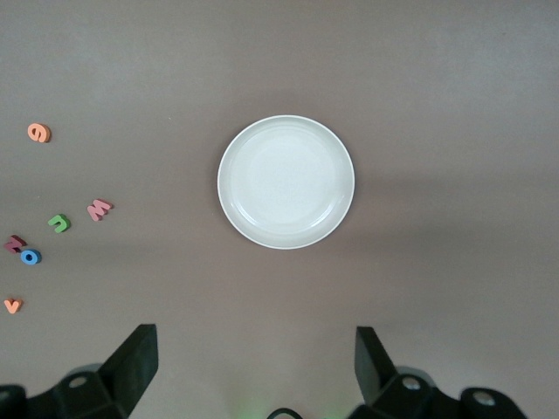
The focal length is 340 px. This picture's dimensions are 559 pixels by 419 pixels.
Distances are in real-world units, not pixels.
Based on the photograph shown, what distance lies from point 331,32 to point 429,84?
0.16 m

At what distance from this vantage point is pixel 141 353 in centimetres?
13.4

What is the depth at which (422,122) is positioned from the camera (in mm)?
489

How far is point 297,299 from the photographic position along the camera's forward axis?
1.858ft

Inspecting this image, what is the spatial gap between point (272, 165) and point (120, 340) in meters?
0.41

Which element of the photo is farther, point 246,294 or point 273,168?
point 246,294

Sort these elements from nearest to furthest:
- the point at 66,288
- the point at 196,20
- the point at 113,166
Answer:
the point at 196,20
the point at 113,166
the point at 66,288

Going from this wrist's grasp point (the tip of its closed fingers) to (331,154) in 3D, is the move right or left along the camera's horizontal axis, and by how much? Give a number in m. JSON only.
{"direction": "right", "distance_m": 0.083}

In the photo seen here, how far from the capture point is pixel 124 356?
0.12m

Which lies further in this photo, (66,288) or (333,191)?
(66,288)

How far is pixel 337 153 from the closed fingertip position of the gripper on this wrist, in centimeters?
36.3

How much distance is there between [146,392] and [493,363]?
2.089ft

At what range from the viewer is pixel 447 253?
0.55 metres

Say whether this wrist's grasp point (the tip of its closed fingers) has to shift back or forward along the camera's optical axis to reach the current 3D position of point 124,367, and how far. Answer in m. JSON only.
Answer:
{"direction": "back", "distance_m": 0.046}

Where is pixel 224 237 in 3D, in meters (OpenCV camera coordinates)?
(-0.090, 0.043, 0.534)

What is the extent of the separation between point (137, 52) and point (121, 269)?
329 mm

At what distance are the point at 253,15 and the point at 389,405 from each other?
477 millimetres

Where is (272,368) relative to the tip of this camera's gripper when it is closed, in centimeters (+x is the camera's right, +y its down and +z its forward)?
(-0.7, 22.5, 44.2)

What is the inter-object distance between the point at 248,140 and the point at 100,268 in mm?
320

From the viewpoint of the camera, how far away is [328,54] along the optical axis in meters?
0.46

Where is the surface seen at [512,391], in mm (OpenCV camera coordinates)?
(428, 336, 623)

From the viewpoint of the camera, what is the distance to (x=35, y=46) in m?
0.45

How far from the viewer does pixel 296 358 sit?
60.0 centimetres

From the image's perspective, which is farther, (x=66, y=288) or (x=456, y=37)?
(x=66, y=288)

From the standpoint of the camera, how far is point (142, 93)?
1.544ft

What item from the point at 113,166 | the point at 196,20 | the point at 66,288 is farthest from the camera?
the point at 66,288

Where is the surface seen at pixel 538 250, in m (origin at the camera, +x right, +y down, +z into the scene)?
(0.419, 0.064, 0.547)
